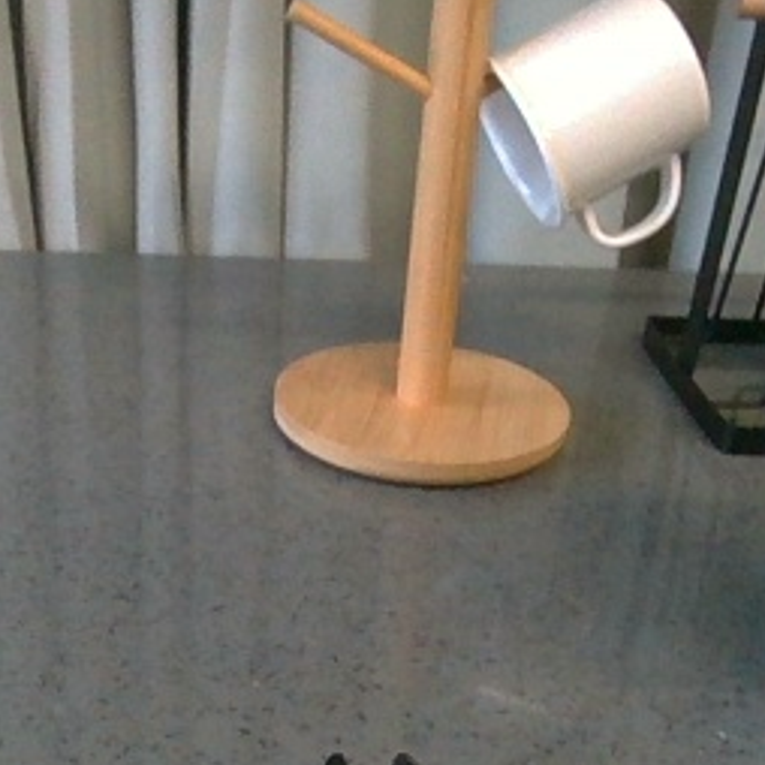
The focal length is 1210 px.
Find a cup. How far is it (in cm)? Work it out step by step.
Pixel: (594, 109)
Opposite edges: (513, 180), (703, 74)
Span in pixels = √((703 - 513)² + (180 - 74)²) = 218 px
Real span ≈ 8.2 cm
Distance from the camera = focal length · real span / span in pixels = 1210 · 8.2 / 218 = 45.5 cm
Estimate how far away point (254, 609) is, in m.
0.401
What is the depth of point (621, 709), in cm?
36.0
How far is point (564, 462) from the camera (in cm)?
50.9
